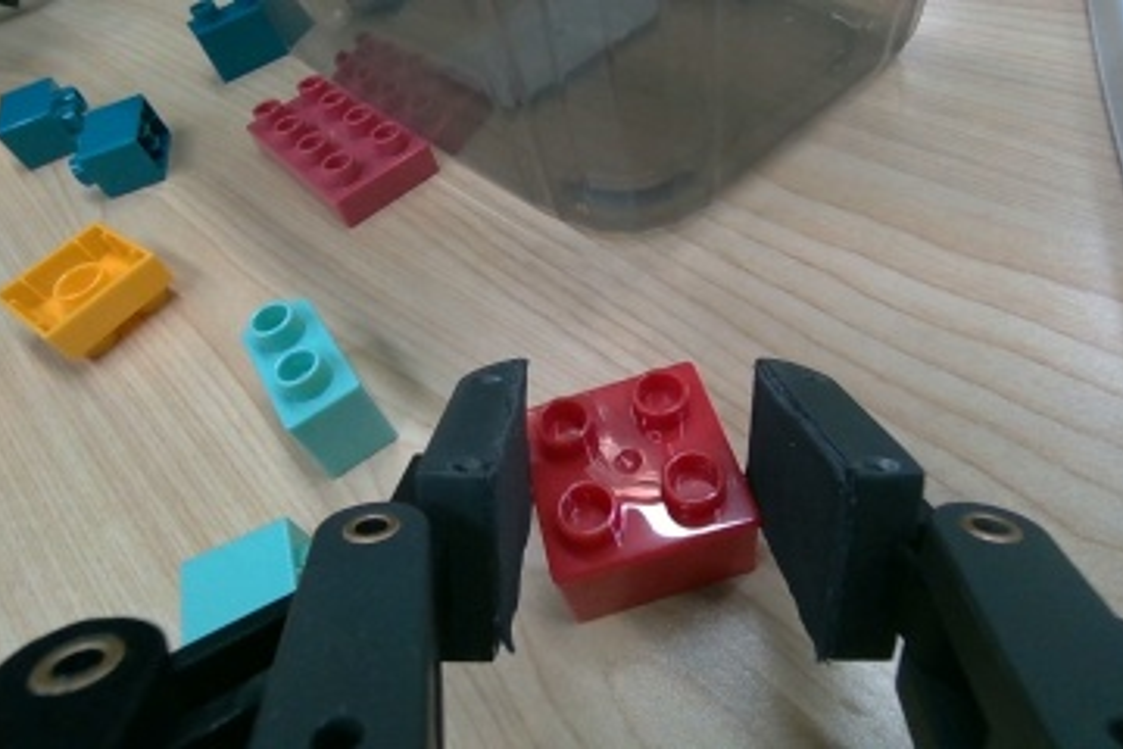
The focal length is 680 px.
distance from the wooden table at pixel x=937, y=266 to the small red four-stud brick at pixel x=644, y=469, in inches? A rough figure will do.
4
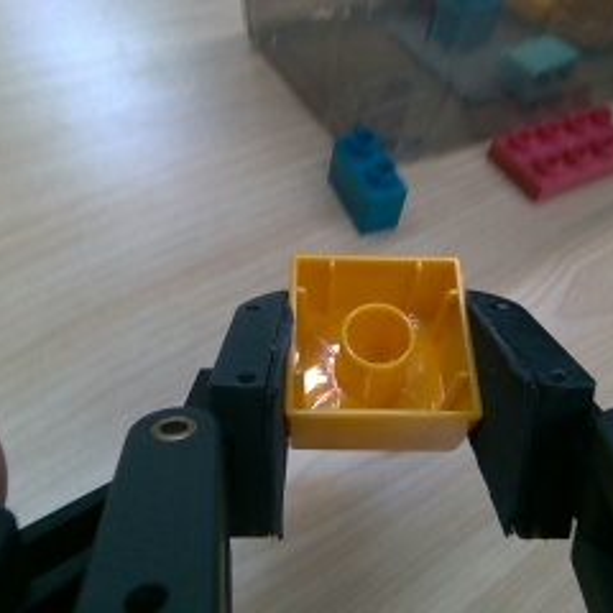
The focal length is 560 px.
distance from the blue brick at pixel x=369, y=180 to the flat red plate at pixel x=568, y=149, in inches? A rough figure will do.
4
